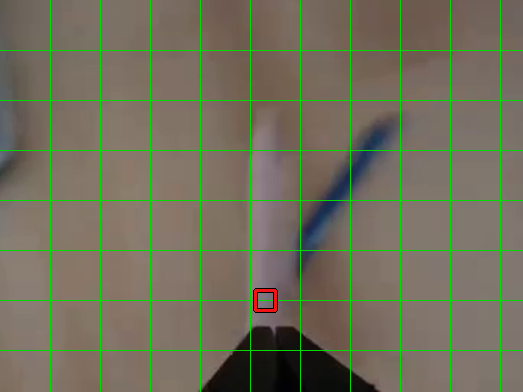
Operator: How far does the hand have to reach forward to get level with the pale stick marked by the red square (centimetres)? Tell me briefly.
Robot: Roughly 8.8 centimetres.
